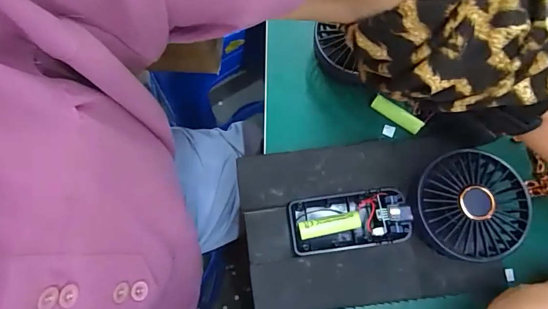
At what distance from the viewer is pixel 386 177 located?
326 millimetres

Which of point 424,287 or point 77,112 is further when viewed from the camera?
point 424,287

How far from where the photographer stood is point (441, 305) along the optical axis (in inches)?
13.00

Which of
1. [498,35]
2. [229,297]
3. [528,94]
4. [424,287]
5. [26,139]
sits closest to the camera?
[26,139]

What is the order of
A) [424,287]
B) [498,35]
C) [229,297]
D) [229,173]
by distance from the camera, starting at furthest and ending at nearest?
1. [229,297]
2. [229,173]
3. [424,287]
4. [498,35]

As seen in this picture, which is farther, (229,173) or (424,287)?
(229,173)

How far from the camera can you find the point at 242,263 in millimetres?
1042

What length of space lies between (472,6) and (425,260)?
21.9 cm

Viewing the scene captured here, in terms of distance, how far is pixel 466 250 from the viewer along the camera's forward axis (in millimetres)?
293

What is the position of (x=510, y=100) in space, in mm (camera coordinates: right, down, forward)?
(137, -32, 224)

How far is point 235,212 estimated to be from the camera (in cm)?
58.6

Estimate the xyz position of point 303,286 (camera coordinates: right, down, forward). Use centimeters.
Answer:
(2.4, 10.8, 31.5)

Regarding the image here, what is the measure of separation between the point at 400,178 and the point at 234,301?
81.8 cm

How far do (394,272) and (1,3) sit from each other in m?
0.296

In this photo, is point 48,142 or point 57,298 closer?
point 48,142

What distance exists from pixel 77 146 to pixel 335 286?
0.719 ft

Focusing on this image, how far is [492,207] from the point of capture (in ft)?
0.957

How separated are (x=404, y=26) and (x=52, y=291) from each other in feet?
0.755

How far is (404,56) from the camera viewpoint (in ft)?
0.720

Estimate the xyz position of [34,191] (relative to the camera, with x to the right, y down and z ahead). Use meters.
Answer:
(-0.114, 0.018, 0.184)

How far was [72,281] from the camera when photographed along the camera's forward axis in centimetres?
21.2

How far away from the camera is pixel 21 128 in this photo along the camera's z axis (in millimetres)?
170

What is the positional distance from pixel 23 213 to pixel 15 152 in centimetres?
3.1
